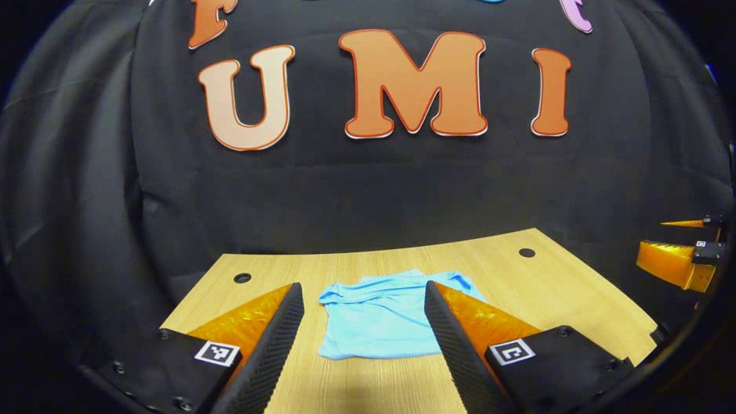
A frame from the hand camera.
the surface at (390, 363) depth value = 15 in
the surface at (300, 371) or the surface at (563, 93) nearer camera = the surface at (300, 371)
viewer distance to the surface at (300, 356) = 16 in
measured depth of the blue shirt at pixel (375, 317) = 20 in
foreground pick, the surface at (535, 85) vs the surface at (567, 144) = the surface at (535, 85)
